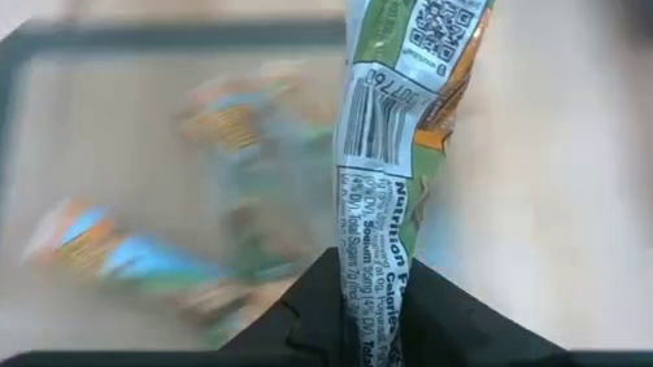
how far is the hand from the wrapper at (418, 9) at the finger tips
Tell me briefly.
The Euclidean distance from the gripper fingertips to the wrapper at (418, 9) is 6.2 cm.
